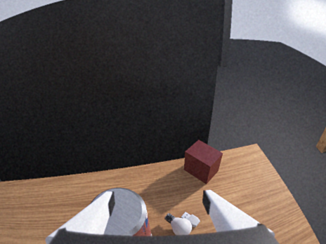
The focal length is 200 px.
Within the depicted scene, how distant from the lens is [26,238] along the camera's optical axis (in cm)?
25.0

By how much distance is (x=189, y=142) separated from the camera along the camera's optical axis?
78.8 cm

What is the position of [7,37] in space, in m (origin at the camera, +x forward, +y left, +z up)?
(0.407, 0.439, 0.251)

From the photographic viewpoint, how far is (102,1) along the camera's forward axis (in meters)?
0.431

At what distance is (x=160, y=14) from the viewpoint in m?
0.485

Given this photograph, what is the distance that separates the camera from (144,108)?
0.652 metres

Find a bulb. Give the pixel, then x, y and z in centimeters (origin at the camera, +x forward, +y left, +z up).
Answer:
(179,224), at (26.3, -2.5, -15.0)

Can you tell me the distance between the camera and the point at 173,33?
524mm

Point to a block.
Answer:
[202, 161]

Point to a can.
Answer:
(127, 214)

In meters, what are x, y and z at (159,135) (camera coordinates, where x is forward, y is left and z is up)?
(0.733, 0.014, -0.048)

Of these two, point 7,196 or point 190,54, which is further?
point 190,54

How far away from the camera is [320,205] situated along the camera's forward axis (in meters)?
0.975

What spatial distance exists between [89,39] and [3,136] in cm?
50.7

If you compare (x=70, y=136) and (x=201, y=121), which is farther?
(x=201, y=121)

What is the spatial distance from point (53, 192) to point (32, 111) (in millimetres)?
359

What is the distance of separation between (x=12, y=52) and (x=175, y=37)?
0.483 metres

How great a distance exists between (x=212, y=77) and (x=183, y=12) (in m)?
0.237

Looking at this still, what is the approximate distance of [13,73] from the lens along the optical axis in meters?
0.473
